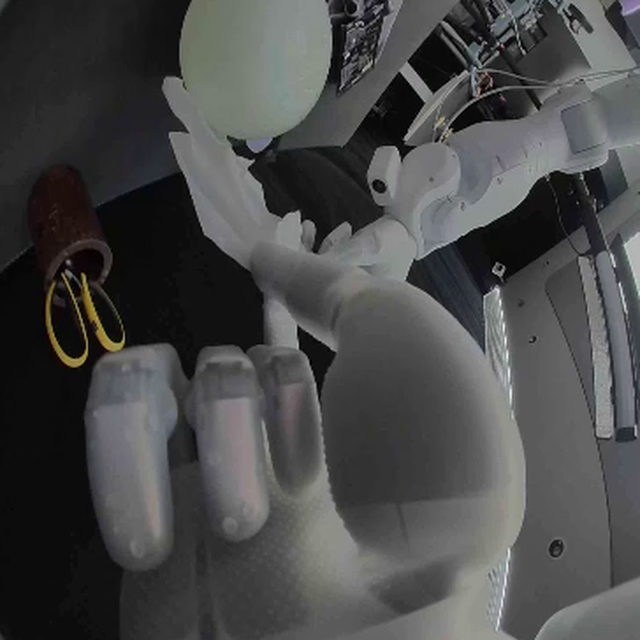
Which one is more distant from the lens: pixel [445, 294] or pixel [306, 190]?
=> I'd go with pixel [445, 294].
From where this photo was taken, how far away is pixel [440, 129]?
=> That's 5.3 feet.
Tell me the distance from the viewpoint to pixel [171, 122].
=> The depth is 0.8 feet.
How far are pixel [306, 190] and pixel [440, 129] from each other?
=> The distance is about 4.8 feet.
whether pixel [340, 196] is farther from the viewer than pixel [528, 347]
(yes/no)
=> no
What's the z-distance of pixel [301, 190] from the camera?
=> I'd estimate 3.3 feet.
